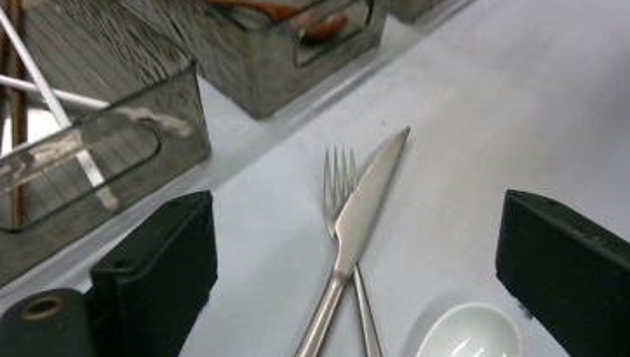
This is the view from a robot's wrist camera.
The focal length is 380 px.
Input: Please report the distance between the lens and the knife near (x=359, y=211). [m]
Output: 0.236
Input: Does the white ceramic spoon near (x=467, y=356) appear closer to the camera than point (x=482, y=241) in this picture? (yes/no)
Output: Yes
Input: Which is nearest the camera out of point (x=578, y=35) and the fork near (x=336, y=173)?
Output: fork near (x=336, y=173)
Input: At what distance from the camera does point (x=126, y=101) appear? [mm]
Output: 183
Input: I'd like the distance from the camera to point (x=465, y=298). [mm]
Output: 216
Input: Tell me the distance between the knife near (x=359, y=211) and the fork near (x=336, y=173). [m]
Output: 0.036
